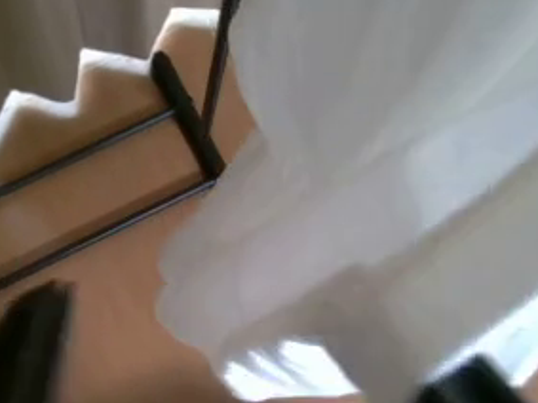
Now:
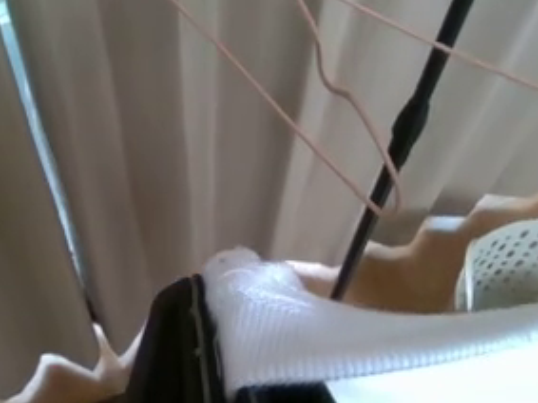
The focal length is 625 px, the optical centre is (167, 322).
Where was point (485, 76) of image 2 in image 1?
out of view
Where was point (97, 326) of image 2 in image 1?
out of view
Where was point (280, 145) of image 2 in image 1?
out of view
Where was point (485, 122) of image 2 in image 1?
out of view
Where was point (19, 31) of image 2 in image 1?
out of view
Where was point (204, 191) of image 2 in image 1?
out of view
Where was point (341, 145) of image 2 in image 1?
out of view
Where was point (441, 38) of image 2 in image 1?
out of view
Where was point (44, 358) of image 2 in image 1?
out of view
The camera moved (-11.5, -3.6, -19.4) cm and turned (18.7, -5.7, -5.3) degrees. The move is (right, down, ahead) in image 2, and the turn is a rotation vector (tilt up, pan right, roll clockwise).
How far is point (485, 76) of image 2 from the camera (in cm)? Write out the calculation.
Same point in image 1: out of view, so can't triangulate
Estimated depth ~ 106.5 cm
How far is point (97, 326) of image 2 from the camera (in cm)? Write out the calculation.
Same point in image 1: out of view, so can't triangulate
Estimated depth ~ 132.1 cm
